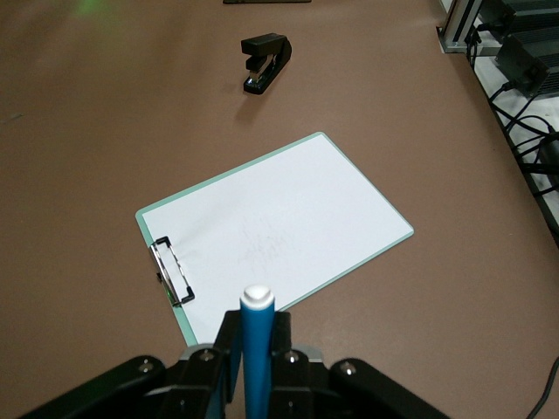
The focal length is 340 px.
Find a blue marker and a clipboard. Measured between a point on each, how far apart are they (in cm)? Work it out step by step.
Blue marker: at (257, 298), depth ≈ 14.1 cm
Clipboard: at (288, 222), depth ≈ 44.9 cm
Gap across the image ≈ 2.9 cm
Depth gap = 44.9 - 14.1 = 30.8 cm
Distance = sqrt(gap across the image^2 + depth gap^2) = sqrt(2.9^2 + 30.8^2) = 30.9 cm
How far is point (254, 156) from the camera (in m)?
0.520
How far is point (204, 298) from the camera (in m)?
0.391
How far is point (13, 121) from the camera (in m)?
0.574
